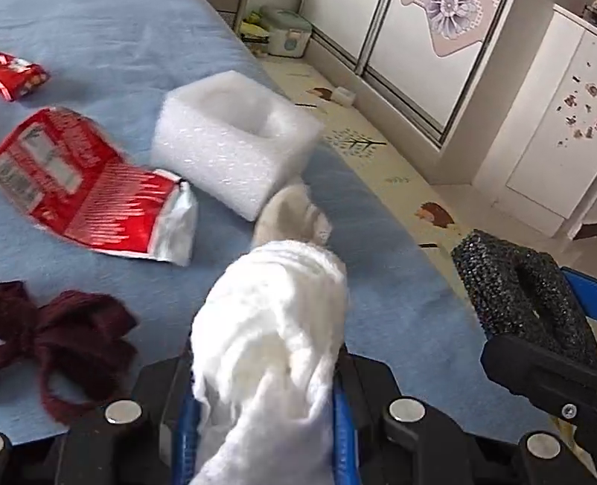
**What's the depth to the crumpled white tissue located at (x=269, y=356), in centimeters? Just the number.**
8.8

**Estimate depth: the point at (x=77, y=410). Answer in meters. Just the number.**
0.141

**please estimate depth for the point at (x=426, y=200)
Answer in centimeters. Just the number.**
142.2

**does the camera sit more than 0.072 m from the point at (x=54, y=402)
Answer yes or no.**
Yes.

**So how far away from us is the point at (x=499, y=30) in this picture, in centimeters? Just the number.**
118.2

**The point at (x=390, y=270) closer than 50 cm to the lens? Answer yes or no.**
Yes.

